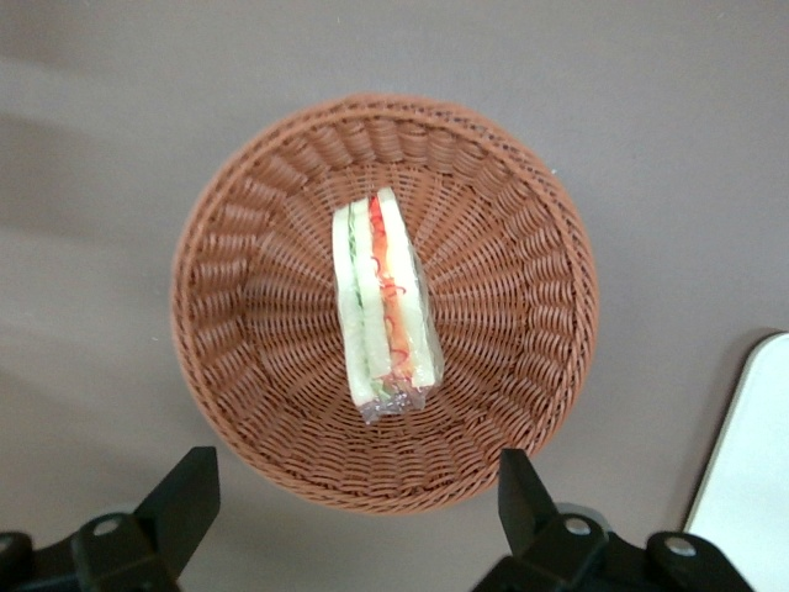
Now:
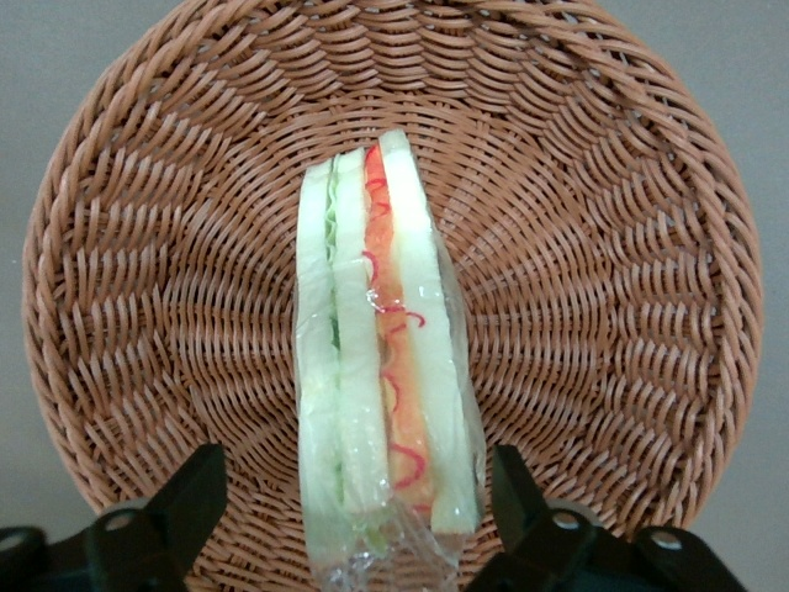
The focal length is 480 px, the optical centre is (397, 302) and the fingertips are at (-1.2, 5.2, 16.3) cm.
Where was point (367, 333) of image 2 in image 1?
[376, 297]
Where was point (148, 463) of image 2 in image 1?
[239, 396]
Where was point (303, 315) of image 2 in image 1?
[341, 291]
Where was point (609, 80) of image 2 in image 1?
[501, 160]
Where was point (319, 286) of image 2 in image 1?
[349, 276]
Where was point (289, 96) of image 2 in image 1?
[322, 169]
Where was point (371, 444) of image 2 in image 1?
[381, 349]
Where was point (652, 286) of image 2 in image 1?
[543, 272]
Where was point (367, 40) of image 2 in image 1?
[368, 138]
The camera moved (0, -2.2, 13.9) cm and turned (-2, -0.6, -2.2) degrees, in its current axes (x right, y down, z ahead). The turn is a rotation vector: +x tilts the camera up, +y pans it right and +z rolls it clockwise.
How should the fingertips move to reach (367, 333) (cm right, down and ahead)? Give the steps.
In image 1: (376, 297)
Lens distortion: small
Corrected for the turn = (376, 297) rotated by (2, 0.6, 2.2) degrees = (382, 280)
Shift in y = 280 − 333 = -53 px
Pixels from centre = 280 − 302 = -22 px
Depth = (focal length × move down − pixels from centre × move ahead) ÷ shift = (480 × (-2.2) − (-22) × 13.9) ÷ (-53) = (-1056 − (-305.8)) ÷ (-53) = -750.2 ÷ (-53) = 14.2 cm
Right of the camera = (x − centre x) × depth ÷ focal length = (367 − 397) × 14.2 ÷ 480 = -0.9 cm
Down from the camera = (y − centre y) × depth ÷ focal length = (333 − 302) × 14.2 ÷ 480 = 0.9 cm
From the fingertips = (right, down, depth) − fingertips = (-0.9, 0.9, 14.2) − (-1.2, 5.2, 16.3) = (0.3, -4.3, -2.1) cm
Between the fingers? no
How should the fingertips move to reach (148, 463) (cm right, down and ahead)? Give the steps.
In image 1: (239, 396)
Lens distortion: small
Corrected for the turn = (239, 396) rotated by (2, 0.6, 2.2) degrees = (242, 372)
Shift in x = 242 − 148 = 94 px
Pixels from centre = 242 − 397 = -155 px
Depth = (focal length × move right − pixels from centre × move ahead) ÷ shift = (480 × 0 − (-155) × 13.9) ÷ 94 = (0 − (-2154.5)) ÷ 94 = 2154.5 ÷ 94 = 22.9 cm
Right of the camera = (x − centre x) × depth ÷ focal length = (148 − 397) × 22.9 ÷ 480 = -11.9 cm
Down from the camera = (y − centre y) × depth ÷ focal length = (463 − 302) × 22.9 ÷ 480 = 7.7 cm
From the fingertips = (right, down, depth) − fingertips = (-11.9, 7.7, 22.9) − (-1.2, 5.2, 16.3) = (-10.7, 2.5, 6.6) cm
Between the fingers? no
